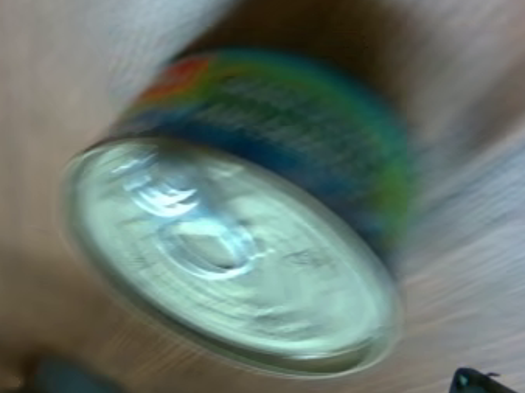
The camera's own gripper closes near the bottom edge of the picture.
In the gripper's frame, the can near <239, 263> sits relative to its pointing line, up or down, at 0.7 inches up.
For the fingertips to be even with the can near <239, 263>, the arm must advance 0.6 inches.
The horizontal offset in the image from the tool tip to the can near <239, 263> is 0.3 inches right.
